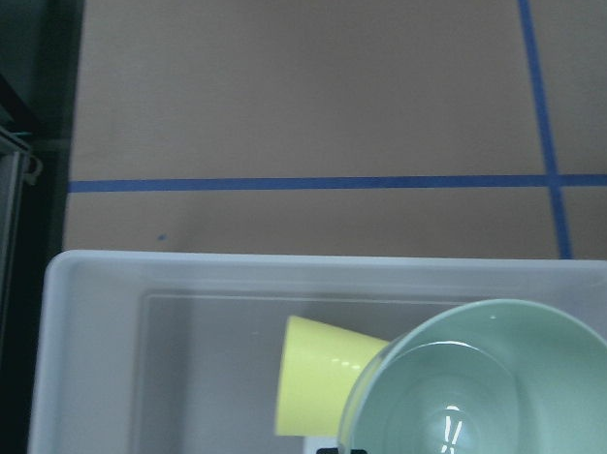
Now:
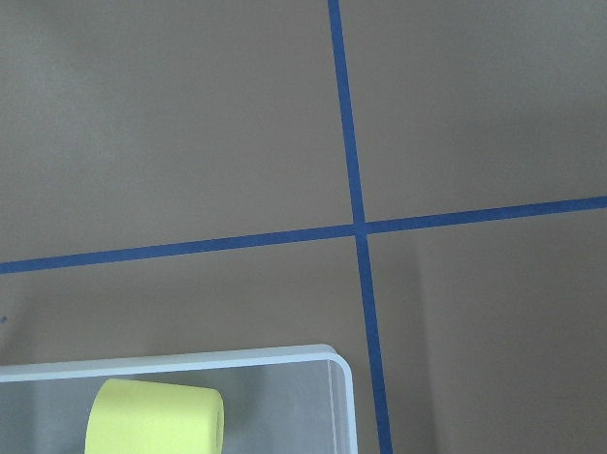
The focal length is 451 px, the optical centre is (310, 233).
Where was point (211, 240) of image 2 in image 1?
[392, 177]
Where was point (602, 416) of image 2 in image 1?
out of view
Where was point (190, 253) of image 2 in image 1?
[368, 187]
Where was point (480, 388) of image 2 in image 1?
out of view
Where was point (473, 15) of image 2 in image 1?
out of view
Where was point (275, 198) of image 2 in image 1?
[463, 142]
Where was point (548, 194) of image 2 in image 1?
out of view
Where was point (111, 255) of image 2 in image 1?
[284, 181]
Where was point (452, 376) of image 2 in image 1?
out of view
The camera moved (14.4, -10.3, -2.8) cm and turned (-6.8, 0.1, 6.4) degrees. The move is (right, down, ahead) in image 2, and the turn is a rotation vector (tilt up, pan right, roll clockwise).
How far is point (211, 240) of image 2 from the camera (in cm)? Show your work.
Match in image 1: (392, 177)
Lens distortion: small
Corrected for the turn = (392, 177) rotated by (6.8, -0.1, -6.4) degrees = (383, 113)
Parallax in x = 383 - 211 = 172 px
Pixels from centre = 383 - 310 = 73 px
Depth = (focal length * move right - pixels from centre * move ahead) / parallax = (451 * 14.4 - 73 * (-2.8)) / 172 = (6494.4 - (-204.4)) / 172 = 6698.8 / 172 = 38.9 cm
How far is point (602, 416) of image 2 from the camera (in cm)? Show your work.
Match in image 1: out of view, so can't triangulate
Depth by eye: about 35.6 cm
